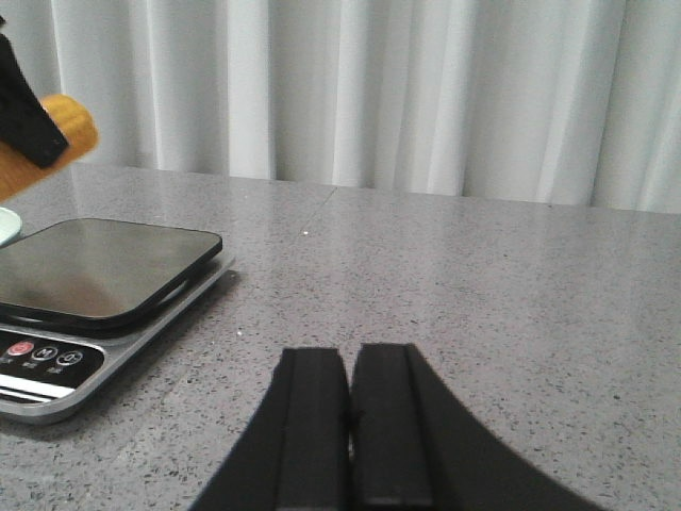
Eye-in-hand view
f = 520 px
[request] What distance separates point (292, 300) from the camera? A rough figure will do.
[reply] 39 centimetres
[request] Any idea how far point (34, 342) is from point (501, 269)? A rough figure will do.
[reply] 35 centimetres
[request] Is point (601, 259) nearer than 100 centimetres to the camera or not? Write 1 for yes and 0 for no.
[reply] 1
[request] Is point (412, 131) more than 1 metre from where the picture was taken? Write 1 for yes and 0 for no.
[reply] 0
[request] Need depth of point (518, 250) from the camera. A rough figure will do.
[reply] 50 centimetres
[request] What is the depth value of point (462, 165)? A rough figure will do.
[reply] 69 centimetres
